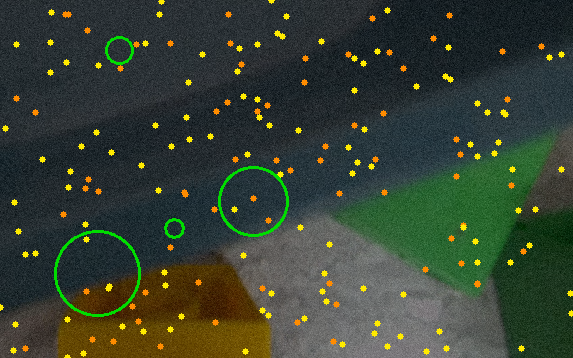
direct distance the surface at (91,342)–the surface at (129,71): 5.0 cm
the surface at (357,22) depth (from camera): 9.7 cm
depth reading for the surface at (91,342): 6.7 cm
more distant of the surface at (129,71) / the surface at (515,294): the surface at (515,294)
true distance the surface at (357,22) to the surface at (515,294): 6.1 cm
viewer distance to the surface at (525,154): 10.1 cm
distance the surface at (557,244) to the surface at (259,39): 6.4 cm
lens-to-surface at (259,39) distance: 9.5 cm
